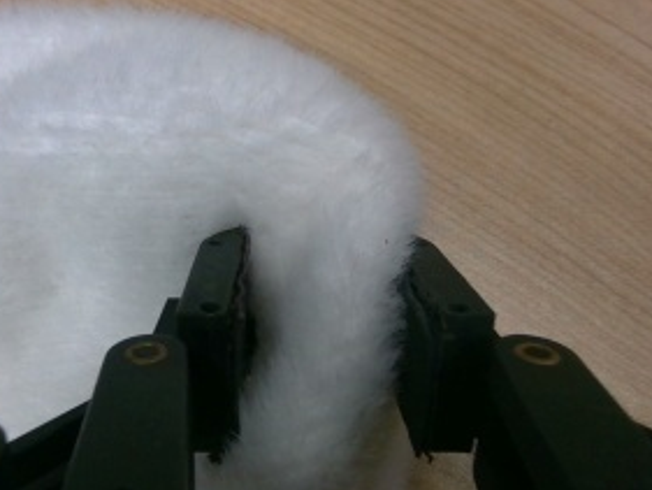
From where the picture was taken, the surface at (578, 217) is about 12.3 cm away.
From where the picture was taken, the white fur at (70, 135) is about 9.2 cm away.
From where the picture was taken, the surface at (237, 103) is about 9.6 cm away.
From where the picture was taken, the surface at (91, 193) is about 9.4 cm away.
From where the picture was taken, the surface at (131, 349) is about 6.6 cm away.
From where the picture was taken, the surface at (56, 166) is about 9.3 cm away.
